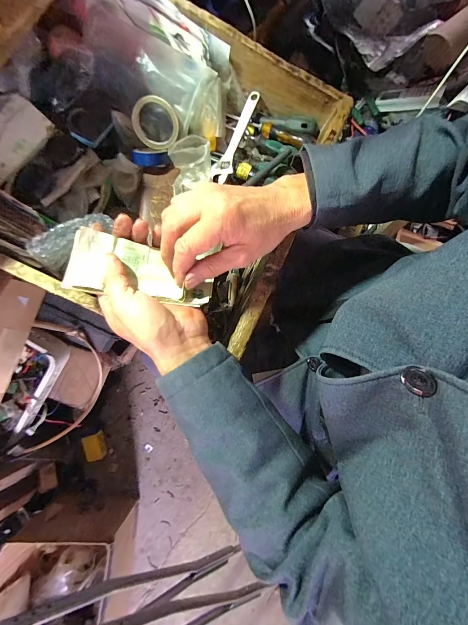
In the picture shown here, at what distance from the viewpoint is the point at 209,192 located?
261mm

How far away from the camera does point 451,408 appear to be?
165 mm

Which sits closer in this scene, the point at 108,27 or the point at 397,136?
the point at 397,136

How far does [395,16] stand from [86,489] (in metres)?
1.40

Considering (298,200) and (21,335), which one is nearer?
(298,200)

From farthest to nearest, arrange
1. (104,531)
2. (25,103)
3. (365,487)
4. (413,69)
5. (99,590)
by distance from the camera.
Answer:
(104,531)
(413,69)
(99,590)
(25,103)
(365,487)

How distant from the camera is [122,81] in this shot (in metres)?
0.38

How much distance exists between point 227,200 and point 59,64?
1.101 feet

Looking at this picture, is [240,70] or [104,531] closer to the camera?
[240,70]

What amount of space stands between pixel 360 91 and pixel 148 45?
1.579 feet

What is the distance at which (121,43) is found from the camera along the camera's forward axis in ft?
1.22

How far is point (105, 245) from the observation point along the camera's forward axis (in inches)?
11.52

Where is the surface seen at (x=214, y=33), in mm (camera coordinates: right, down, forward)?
(-25, -360, 374)

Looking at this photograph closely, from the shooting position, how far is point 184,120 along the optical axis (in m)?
0.40

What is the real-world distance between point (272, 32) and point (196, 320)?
0.70 metres

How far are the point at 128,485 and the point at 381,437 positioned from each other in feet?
3.08

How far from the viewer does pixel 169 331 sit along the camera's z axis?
270 millimetres

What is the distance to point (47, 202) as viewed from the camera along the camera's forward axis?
346 millimetres

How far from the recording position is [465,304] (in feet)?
0.60

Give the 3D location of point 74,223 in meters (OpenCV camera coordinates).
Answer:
(-0.177, -0.099, 0.320)

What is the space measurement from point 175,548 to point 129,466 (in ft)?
0.93

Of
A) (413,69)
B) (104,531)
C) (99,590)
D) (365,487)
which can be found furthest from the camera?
(104,531)

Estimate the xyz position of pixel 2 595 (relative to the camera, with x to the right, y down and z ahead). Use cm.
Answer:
(-55.0, 66.9, 68.6)
